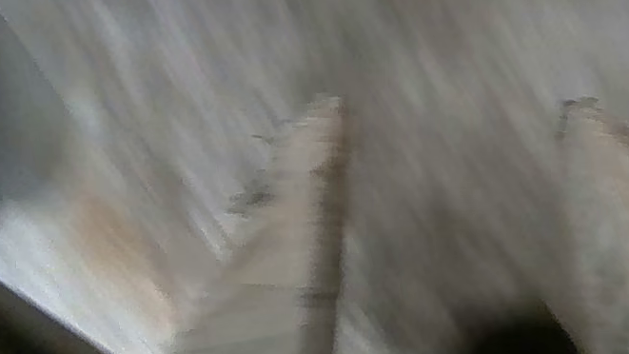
1. Where along the depth axis is the point at 190,107, counting from the camera?
A) 728 millimeters
B) 6425 millimeters
C) 1504 millimeters
D) 3109 millimeters
A) 728 millimeters
2. Which is closer: the point at 436,326, the point at 554,61?
A) the point at 554,61
B) the point at 436,326
A) the point at 554,61
3. Going by depth from the camera, is the point at 49,36 the nearer one relative to the point at 40,236?
A) No
B) Yes
B) Yes
4. For this image, determine the depth of the point at 63,12.
A) 567 millimeters
B) 827 millimeters
B) 827 millimeters
5. Distance from the point at 554,61 to the point at 190,107?
A) 444 millimeters
B) 887 millimeters
A) 444 millimeters
6. depth of the point at 521,86
A) 1518 millimeters
B) 1000 millimeters
C) 435 millimeters
D) 659 millimeters
C) 435 millimeters
